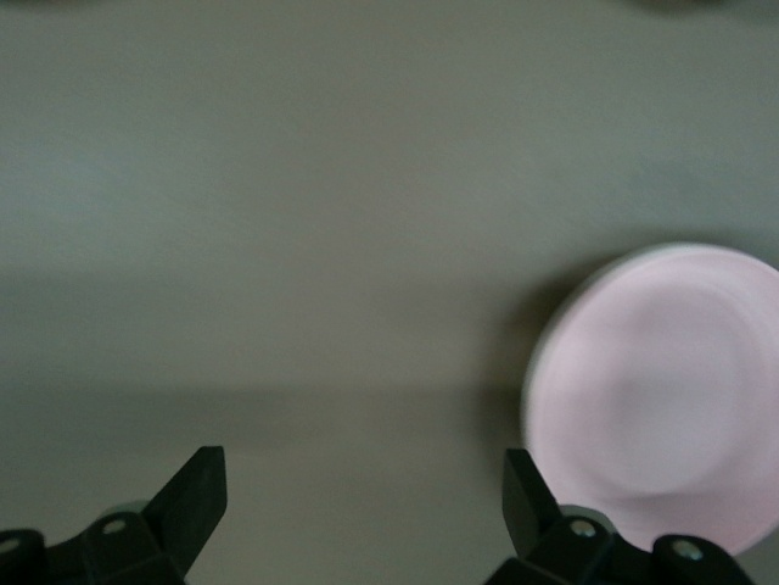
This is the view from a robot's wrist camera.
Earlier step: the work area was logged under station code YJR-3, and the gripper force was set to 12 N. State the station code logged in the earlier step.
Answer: The station code logged was YJR-3.
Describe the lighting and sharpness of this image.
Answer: Dim and somewhat blurry
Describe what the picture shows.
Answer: A round, pale pink dish sits on a plain greyish surface, with two black gripper fingers visible along the bottom edge.
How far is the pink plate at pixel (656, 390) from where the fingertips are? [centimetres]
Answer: 21.8
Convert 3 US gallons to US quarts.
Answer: 12 quarts
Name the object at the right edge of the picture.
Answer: A pale pink bowl or plate
